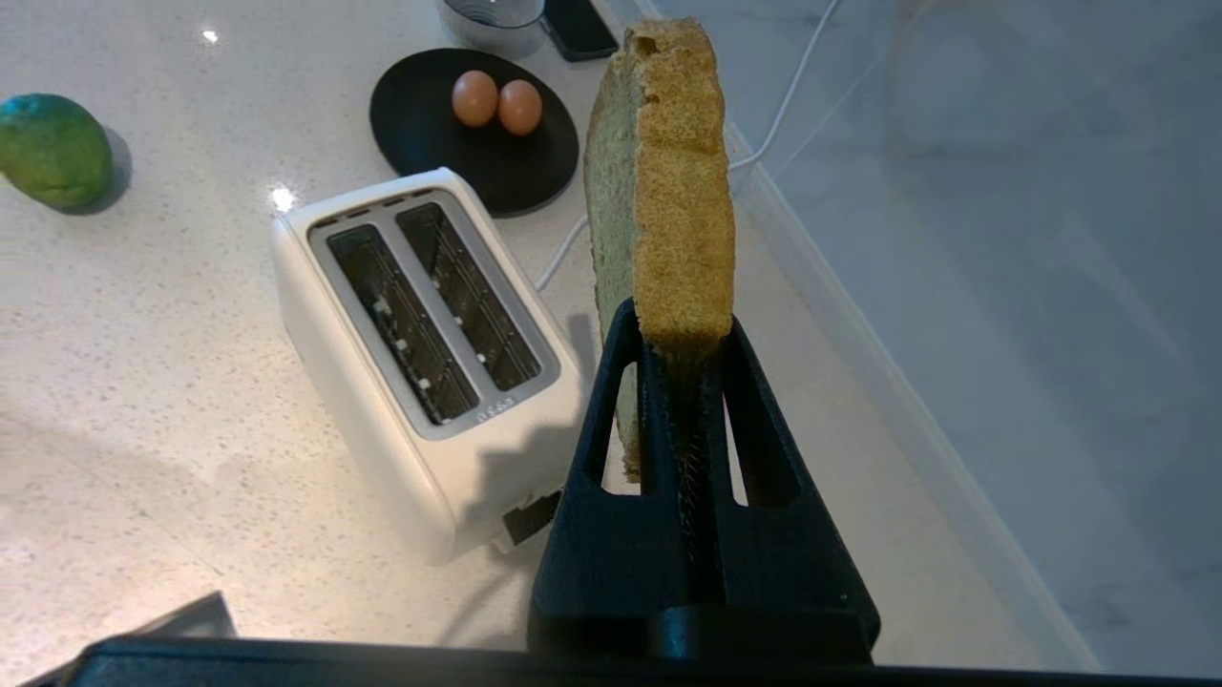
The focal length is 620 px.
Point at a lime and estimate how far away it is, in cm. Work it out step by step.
Pixel: (52, 136)
Edges: (56, 95), (56, 207)
Span in pixels = 207 - 95 = 112 px
Actual span ≈ 7.8 cm
Depth = focal length * actual span / span in pixels = 620 * 7.8 / 112 = 43.2 cm
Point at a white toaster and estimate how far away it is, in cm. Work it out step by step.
Pixel: (434, 349)
Edges: (348, 193), (534, 533)
Span in pixels = sqrt((534 - 348)^2 + (533 - 193)^2) = 388 px
Actual span ≈ 22.8 cm
Depth = focal length * actual span / span in pixels = 620 * 22.8 / 388 = 36.4 cm
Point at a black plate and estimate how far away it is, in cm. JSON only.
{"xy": [516, 168], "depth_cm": 61.1}
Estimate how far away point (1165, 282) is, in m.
0.44
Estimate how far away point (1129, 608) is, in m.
0.53
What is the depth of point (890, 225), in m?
0.58
